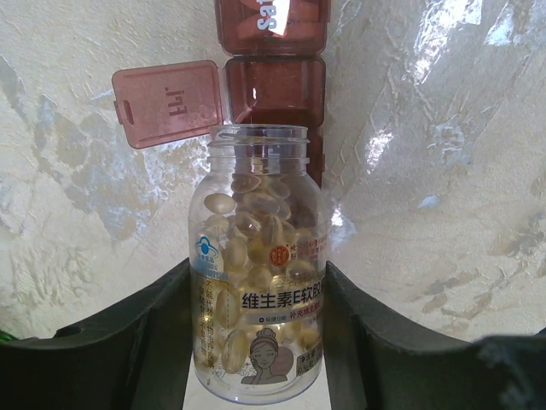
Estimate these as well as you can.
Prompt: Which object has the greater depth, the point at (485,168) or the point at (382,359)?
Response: the point at (485,168)

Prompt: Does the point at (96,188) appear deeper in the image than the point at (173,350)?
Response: yep

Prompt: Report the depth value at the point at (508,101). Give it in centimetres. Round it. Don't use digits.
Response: fourteen centimetres

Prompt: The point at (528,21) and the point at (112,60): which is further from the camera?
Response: the point at (112,60)

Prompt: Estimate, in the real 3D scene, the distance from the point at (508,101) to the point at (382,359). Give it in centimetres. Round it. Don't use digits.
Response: thirteen centimetres

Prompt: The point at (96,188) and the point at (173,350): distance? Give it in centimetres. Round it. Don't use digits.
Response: thirteen centimetres

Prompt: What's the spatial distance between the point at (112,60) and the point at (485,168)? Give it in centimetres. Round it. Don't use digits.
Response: eighteen centimetres

